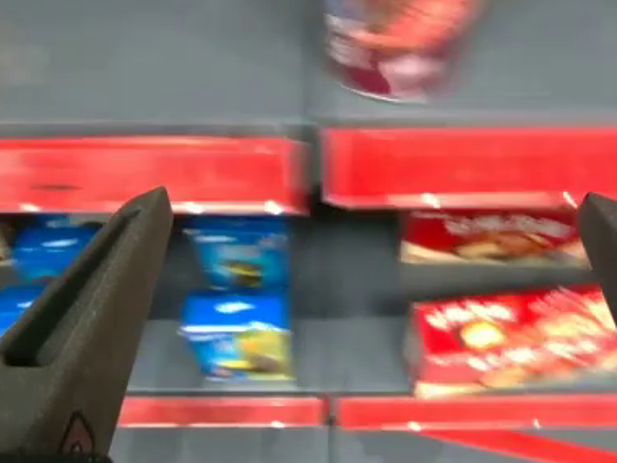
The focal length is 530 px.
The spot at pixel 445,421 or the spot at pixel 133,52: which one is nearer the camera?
The spot at pixel 133,52
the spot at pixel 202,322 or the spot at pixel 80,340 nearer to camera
The spot at pixel 80,340
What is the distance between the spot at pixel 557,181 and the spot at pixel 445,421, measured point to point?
Approximately 385 mm
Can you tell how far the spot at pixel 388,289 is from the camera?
Approximately 654 mm
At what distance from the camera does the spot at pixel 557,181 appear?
Approximately 279 mm
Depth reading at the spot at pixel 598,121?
Approximately 271 mm
